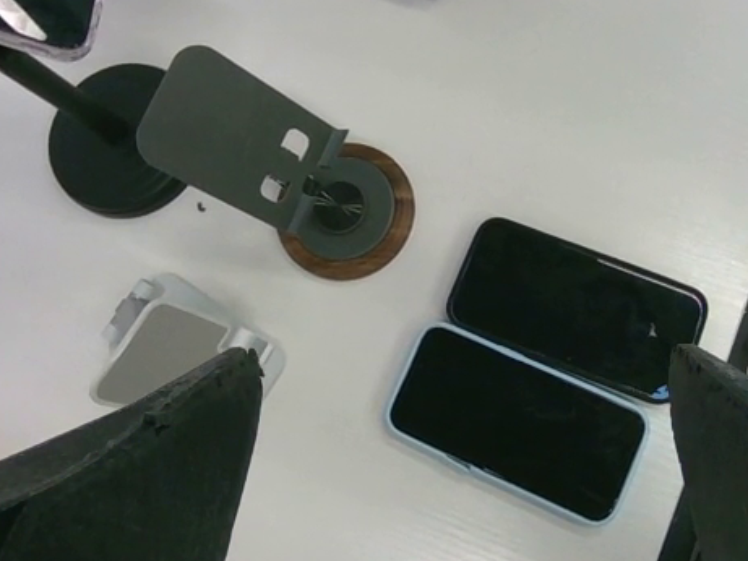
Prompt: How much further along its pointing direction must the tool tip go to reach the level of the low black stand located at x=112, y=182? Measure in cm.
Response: 27 centimetres.

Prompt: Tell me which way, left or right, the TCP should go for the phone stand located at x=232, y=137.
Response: Left.

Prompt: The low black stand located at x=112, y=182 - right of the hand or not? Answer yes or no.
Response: No.

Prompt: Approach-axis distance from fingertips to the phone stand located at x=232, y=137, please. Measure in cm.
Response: 21 centimetres.

